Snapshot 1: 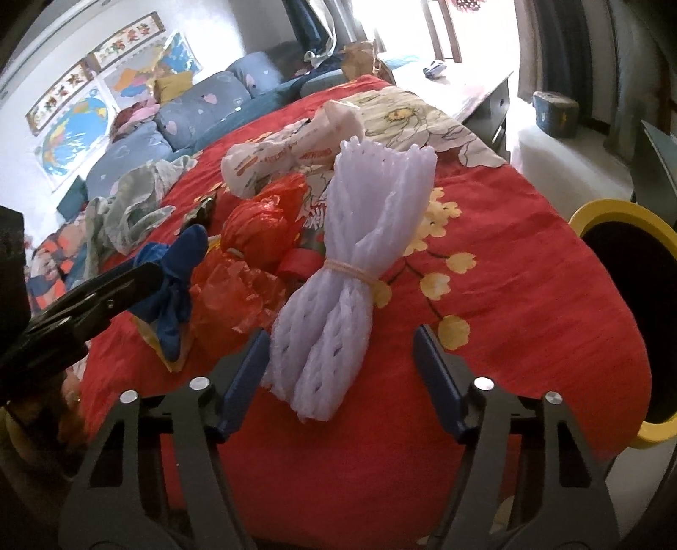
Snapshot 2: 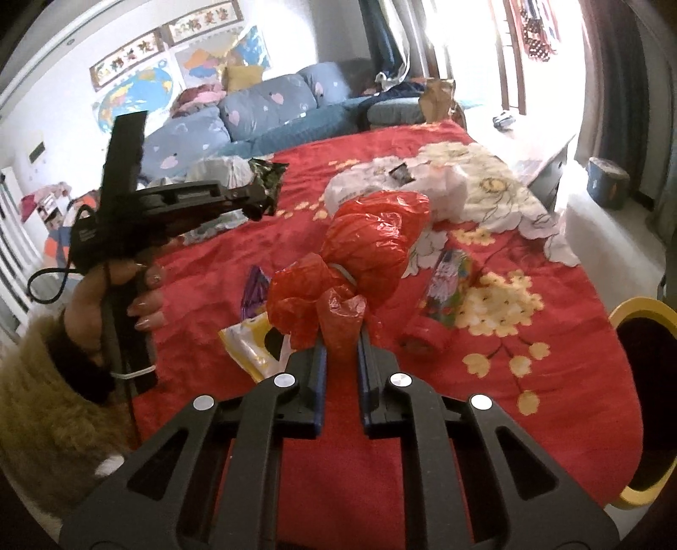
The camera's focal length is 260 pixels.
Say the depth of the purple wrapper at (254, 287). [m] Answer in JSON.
{"answer_m": 0.228}
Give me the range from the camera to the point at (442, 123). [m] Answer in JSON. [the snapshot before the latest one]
{"answer_m": 0.233}
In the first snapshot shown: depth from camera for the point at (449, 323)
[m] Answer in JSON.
{"answer_m": 0.116}
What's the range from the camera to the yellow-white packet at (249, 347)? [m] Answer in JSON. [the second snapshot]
{"answer_m": 0.185}
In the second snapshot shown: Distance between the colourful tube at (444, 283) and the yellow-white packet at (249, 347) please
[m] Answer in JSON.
{"answer_m": 0.154}
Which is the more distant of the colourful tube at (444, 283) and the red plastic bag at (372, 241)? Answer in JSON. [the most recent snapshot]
{"answer": "colourful tube"}
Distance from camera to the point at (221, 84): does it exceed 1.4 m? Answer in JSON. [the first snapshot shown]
{"answer": true}
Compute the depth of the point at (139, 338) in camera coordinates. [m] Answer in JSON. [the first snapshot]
{"answer_m": 0.192}
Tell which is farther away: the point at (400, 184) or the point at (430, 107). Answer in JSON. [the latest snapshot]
{"answer": "point at (430, 107)"}
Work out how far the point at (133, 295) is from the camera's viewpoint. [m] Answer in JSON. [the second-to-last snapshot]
{"answer_m": 0.115}
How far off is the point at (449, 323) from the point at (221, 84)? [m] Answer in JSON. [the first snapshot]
{"answer_m": 2.935}
